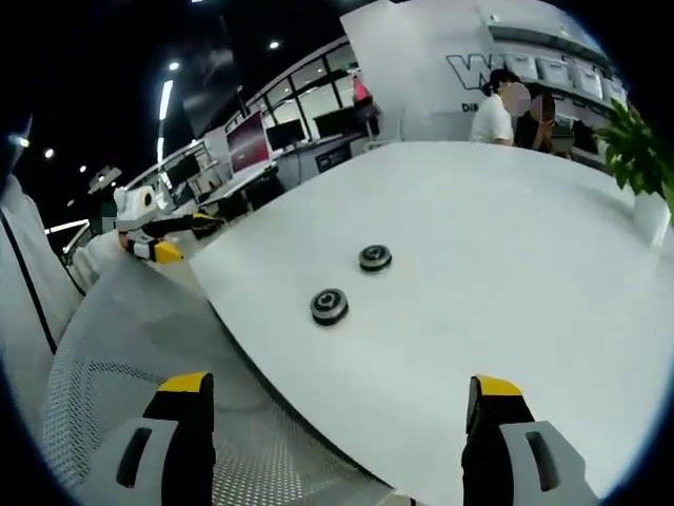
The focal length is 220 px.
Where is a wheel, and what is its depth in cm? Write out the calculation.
Location: (329, 306)
Opposite edges: (312, 315), (346, 298)
Span in pixels = √((346 - 312)² + (315 - 298)²) = 38 px
Real span ≈ 4.0 cm
Depth = focal length · real span / span in pixels = 220 · 4.0 / 38 = 23.2 cm
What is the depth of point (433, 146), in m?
0.811
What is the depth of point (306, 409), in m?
0.163
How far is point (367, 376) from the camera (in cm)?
17.7
